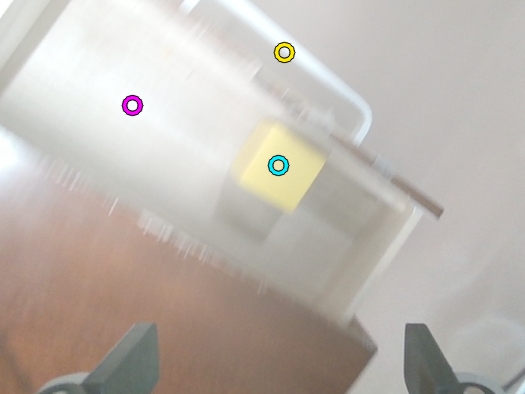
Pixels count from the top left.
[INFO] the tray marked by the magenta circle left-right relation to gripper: left
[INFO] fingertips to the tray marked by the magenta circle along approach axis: 16 cm
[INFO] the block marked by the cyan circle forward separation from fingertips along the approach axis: 15 cm
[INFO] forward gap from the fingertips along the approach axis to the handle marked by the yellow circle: 19 cm
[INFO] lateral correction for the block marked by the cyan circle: left
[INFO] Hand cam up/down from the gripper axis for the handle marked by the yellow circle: up
